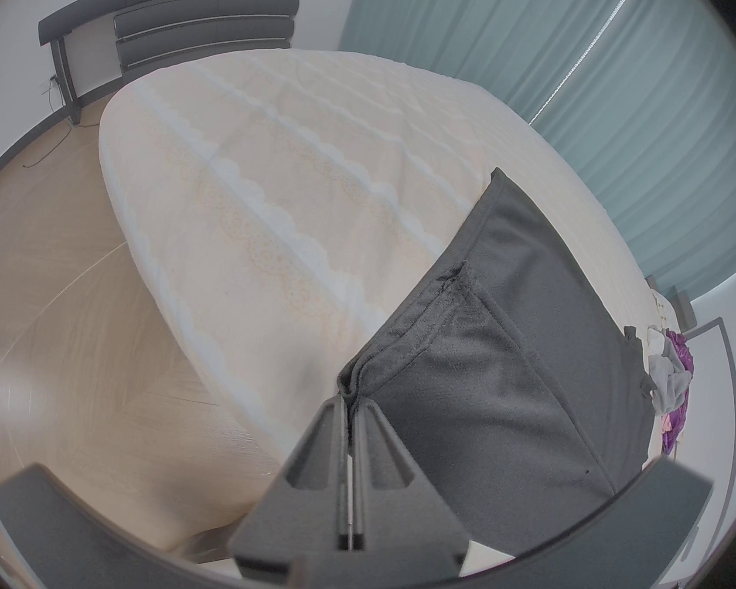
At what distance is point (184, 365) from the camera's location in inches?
15.60

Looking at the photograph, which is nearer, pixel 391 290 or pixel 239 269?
pixel 239 269

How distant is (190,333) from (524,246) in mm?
278

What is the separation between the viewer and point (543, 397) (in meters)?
0.132

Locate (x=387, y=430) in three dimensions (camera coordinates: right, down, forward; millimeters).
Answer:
(7, 46, 69)

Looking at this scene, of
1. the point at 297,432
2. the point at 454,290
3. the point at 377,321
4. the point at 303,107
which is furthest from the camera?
the point at 303,107

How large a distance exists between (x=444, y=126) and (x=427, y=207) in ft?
0.695

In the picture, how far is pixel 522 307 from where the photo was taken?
165mm

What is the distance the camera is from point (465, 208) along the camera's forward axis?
0.636ft

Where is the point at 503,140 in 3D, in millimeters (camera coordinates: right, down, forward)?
(289, -317, 376)

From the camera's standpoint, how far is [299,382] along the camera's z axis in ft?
0.325

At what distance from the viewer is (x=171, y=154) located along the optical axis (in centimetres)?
11.2

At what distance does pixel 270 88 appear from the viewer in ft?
0.590

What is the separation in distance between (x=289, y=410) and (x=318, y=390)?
0.016 meters

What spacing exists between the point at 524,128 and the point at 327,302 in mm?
1066

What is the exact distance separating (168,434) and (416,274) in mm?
583

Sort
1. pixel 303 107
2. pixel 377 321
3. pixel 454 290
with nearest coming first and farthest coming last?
pixel 377 321 < pixel 454 290 < pixel 303 107

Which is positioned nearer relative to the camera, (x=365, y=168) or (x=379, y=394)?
(x=379, y=394)

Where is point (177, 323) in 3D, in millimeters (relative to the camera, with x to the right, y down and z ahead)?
(-103, 17, 98)

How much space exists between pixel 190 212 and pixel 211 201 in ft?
0.047

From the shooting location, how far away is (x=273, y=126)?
15.2 centimetres

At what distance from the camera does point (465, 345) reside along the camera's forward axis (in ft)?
0.420
